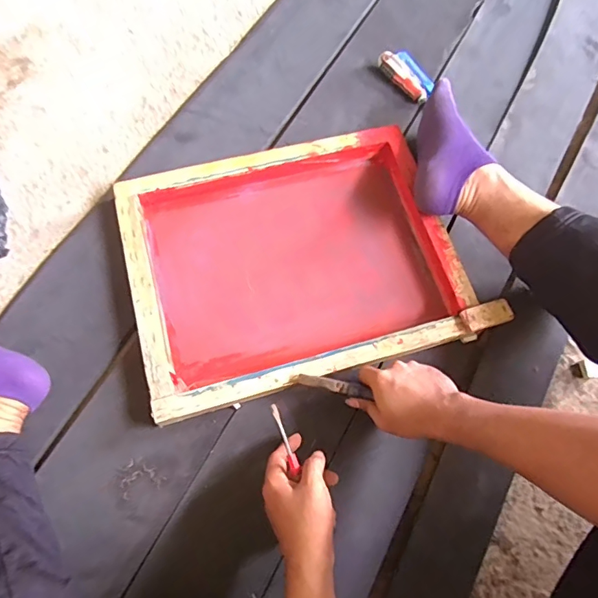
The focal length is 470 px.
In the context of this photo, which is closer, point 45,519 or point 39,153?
point 45,519

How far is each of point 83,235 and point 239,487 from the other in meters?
0.419

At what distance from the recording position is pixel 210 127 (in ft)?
2.477

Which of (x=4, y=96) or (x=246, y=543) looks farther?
(x=4, y=96)

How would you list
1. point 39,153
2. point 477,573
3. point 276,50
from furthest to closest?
point 276,50 > point 39,153 > point 477,573

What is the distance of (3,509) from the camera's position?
0.479 m

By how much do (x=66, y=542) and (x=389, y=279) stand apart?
1.686 ft

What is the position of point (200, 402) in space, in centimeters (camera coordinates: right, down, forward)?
(-12.2, 12.9, 58.0)

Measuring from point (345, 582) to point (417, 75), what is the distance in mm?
775

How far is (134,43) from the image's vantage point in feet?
2.706

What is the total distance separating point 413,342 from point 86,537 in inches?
17.87

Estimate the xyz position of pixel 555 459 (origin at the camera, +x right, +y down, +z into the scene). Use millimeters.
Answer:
(219, 137, 398)

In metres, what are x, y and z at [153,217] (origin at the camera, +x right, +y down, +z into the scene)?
(-0.216, -0.122, 0.694)

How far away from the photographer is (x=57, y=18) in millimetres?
835

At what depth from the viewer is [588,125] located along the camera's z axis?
79.1cm

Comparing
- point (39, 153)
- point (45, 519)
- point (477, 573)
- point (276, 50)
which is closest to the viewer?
point (45, 519)

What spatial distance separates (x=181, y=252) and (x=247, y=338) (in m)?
0.166

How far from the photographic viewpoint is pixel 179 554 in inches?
21.13

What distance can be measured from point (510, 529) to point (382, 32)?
2.663 feet

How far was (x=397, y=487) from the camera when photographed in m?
0.592

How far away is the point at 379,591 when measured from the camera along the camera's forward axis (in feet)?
1.785

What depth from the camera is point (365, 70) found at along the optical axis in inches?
31.82
